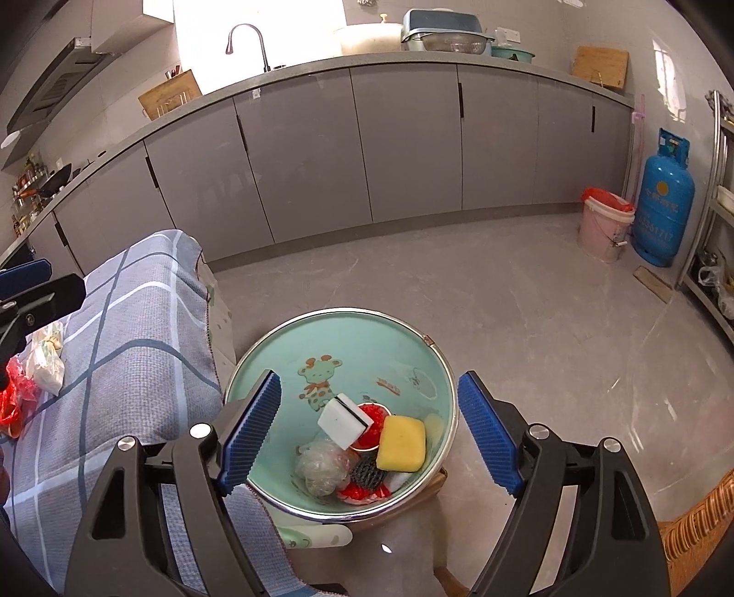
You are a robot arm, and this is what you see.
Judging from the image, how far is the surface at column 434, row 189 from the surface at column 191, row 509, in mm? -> 1211 millimetres
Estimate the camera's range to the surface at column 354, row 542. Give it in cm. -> 40.0 centimetres
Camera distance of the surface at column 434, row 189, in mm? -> 1092 millimetres
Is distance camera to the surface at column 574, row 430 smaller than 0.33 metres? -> nope
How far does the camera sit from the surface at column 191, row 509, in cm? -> 4.0 centimetres
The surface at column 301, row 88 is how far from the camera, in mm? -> 760 millimetres
